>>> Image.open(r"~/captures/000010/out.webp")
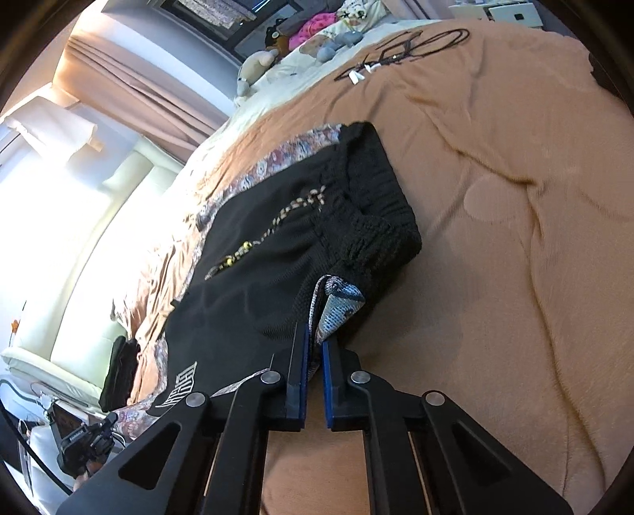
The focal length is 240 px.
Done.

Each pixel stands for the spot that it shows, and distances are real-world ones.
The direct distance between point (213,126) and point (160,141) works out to 387 mm.
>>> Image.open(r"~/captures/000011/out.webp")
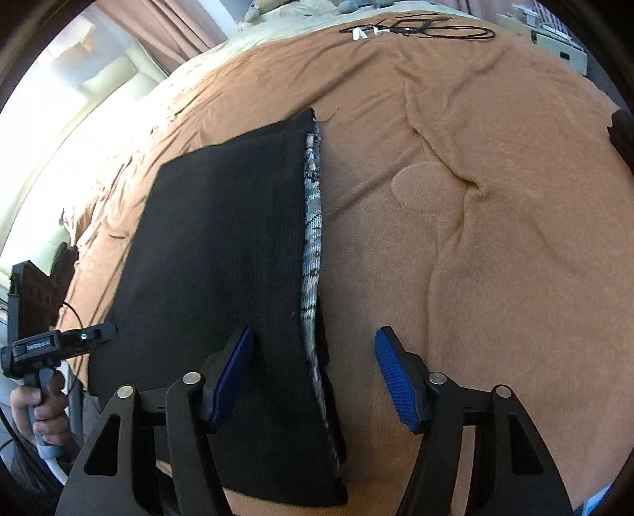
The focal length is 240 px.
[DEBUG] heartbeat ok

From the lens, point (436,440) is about 50 mm away.
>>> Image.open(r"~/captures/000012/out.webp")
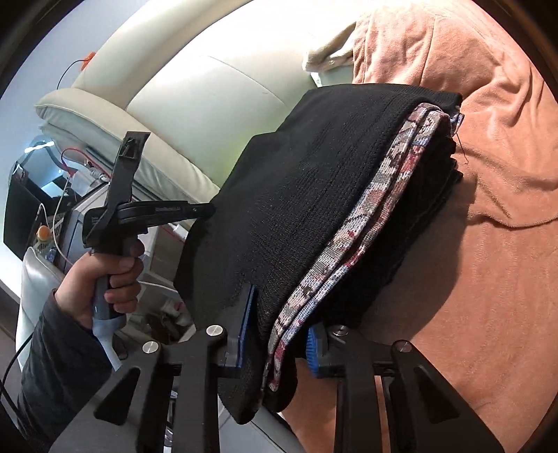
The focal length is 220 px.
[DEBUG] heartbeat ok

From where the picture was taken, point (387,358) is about 60 mm away.
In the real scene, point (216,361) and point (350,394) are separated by 44 mm, point to point.
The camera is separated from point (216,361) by 63 mm.
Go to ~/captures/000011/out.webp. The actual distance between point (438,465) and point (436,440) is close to 9 mm.
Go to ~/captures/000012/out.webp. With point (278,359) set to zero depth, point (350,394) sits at -40 mm.
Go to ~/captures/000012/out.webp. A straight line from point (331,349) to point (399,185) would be 67 mm long.
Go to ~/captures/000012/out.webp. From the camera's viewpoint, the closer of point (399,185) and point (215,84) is point (399,185).
